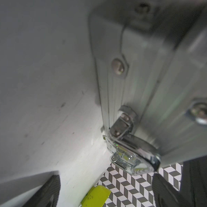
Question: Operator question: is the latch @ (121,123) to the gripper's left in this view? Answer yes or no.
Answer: no

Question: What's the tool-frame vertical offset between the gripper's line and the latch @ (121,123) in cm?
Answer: up by 5.3 centimeters

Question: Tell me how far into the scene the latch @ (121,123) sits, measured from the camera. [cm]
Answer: 6.2 centimeters

